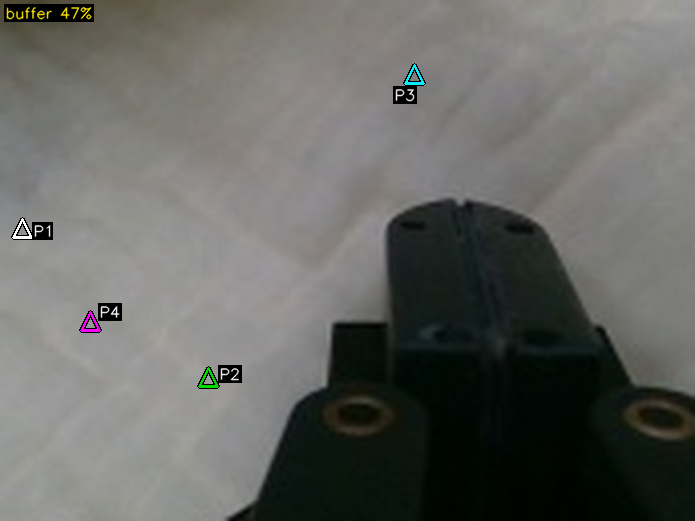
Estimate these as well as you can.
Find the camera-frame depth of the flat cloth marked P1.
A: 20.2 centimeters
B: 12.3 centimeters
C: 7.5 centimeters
B
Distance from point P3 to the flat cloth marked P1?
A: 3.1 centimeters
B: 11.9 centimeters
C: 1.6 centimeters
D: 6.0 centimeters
D
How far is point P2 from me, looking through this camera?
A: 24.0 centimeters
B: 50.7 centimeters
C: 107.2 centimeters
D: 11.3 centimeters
D
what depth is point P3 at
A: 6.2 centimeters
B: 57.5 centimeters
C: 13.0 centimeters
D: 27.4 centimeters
C
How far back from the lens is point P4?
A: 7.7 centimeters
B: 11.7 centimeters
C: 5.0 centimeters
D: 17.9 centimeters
B
